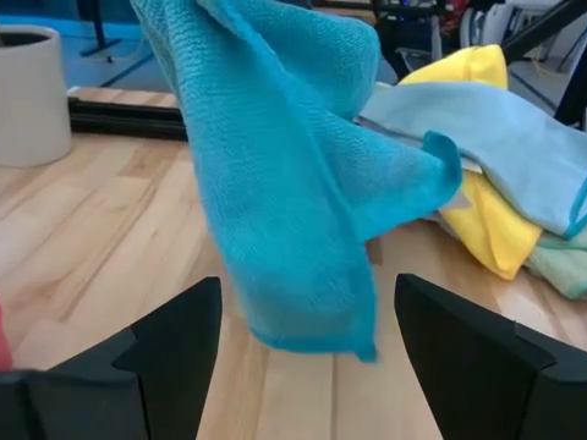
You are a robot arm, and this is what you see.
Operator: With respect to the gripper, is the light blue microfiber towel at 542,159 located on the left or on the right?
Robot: My answer: right.
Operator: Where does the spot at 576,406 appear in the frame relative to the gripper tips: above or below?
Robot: The spot at 576,406 appears below the gripper tips in the frame.
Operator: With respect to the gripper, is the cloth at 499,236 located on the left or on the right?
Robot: My answer: right.
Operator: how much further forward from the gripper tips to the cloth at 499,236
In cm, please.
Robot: Roughly 23.3 centimetres ahead of the tips.
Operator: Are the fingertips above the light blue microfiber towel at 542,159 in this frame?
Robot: No.
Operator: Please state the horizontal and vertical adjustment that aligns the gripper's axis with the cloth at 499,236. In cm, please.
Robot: Move the gripper 19.4 centimetres to the right and 7.6 centimetres down.
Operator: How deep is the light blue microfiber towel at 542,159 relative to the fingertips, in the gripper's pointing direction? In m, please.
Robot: Approximately 0.300 metres.
